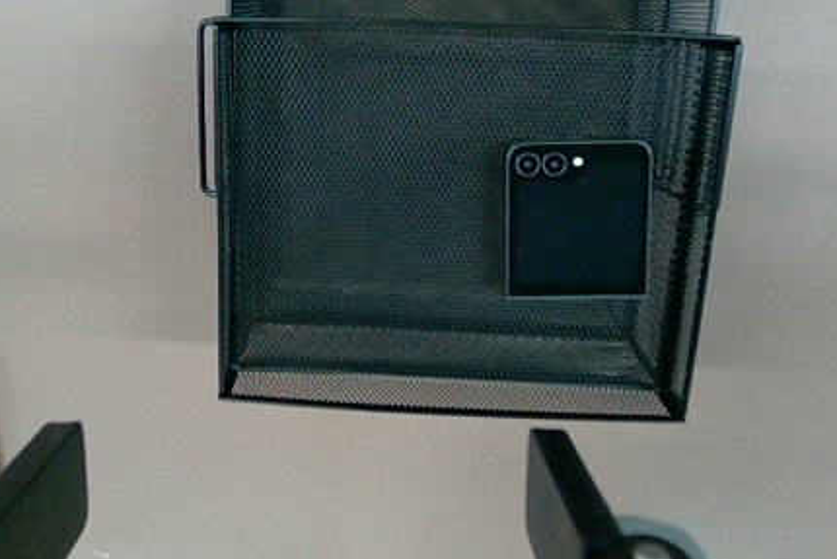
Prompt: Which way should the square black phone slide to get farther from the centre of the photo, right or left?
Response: right

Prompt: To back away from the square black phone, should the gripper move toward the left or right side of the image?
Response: left

